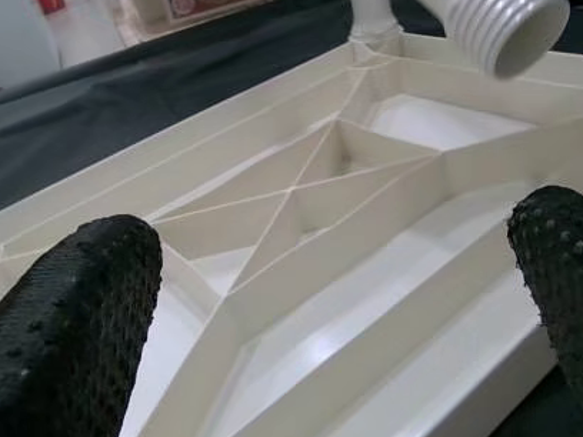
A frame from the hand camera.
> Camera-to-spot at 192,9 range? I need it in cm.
82.8 cm
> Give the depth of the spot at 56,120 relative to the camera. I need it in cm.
62.1 cm
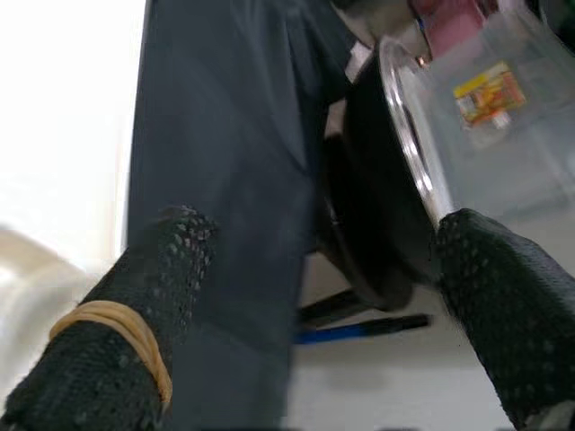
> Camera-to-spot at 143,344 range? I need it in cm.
5.9 cm
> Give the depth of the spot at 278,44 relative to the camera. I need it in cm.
34.6 cm
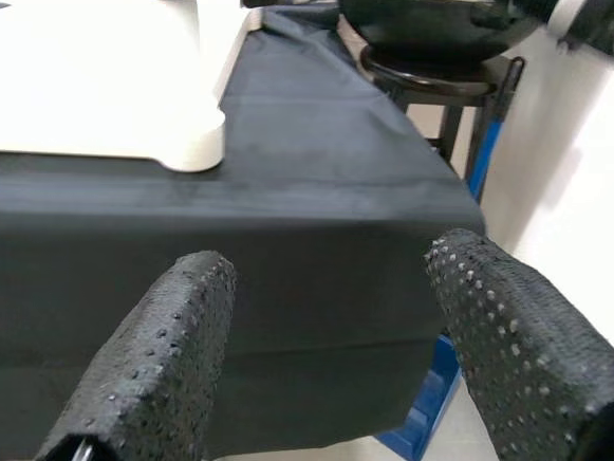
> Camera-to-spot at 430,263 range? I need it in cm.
10.5 cm
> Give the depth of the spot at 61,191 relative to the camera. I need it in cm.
32.4 cm
